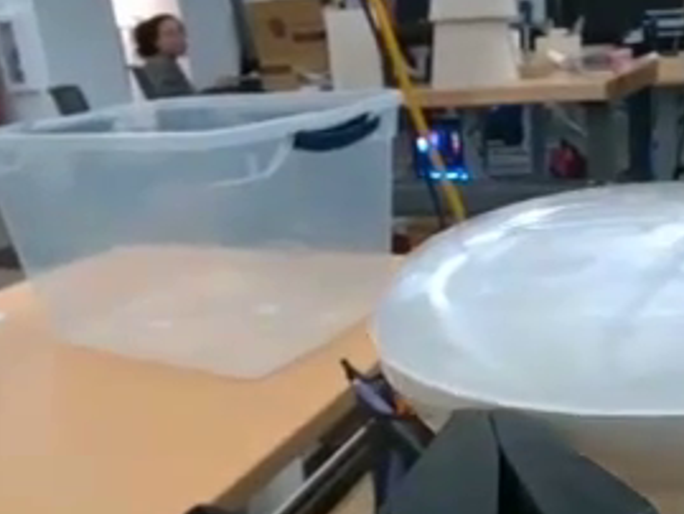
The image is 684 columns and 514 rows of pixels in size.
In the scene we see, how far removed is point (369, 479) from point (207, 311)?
282mm

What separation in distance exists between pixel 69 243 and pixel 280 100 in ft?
1.004

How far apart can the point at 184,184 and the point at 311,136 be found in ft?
0.423

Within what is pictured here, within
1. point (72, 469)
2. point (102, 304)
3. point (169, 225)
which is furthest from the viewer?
point (102, 304)

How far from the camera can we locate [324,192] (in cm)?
85.5

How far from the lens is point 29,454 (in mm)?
759

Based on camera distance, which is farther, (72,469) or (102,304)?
(102,304)

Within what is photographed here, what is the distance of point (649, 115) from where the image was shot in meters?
2.628

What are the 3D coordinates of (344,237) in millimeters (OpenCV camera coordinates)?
(5, -20, 911)

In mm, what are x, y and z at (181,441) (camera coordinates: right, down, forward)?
(-141, 165, 740)

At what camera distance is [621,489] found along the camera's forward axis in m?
0.077

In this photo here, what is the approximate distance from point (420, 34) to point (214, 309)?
172.1 cm

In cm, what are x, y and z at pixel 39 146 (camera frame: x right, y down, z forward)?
(-31.6, -11.5, 91.2)

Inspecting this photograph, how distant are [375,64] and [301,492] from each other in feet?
6.038

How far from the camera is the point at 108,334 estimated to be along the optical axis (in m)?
0.976

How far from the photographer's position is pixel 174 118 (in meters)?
1.106

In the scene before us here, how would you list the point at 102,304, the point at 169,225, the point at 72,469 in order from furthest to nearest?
the point at 102,304
the point at 169,225
the point at 72,469

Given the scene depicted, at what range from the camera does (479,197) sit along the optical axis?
93.49 inches

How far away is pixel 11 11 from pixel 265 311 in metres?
5.468

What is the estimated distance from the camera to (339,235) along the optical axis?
0.901 m

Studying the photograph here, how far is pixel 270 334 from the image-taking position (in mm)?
858
